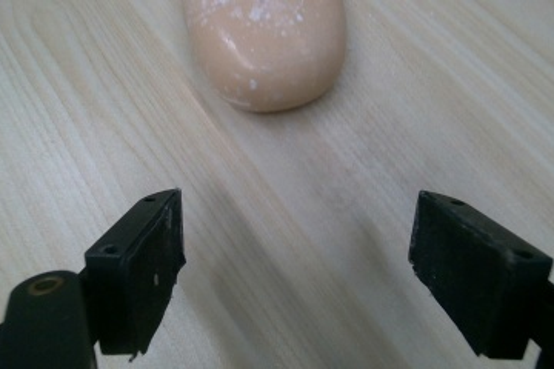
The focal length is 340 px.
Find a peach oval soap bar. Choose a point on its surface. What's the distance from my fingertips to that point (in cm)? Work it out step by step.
Where the fingertips would meet: pixel (290, 203), depth: about 11.2 cm
Peach oval soap bar: pixel (266, 51), depth: about 10.7 cm
Ahead = object depth - fingertip depth = 10.7 - 11.2 = -0.5 cm
Right of the fingertips: about -0.8 cm
Down from the fingertips: about -4.9 cm
Distance = sqrt(ahead^2 + right^2 + down^2) = sqrt((-0.5)^2 + (-0.8)^2 + (-4.9)^2) = 5.0 cm
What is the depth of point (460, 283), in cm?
7.3
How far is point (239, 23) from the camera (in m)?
0.11
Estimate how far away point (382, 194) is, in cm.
12.4
